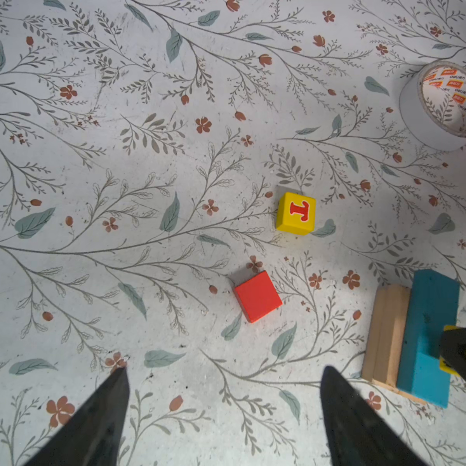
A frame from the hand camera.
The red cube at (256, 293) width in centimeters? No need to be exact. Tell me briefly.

Around 3 cm across.

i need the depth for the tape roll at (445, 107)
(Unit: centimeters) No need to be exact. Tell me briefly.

Maybe 31 cm.

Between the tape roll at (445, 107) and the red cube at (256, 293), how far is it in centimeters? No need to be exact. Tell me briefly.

Estimated: 32 cm.

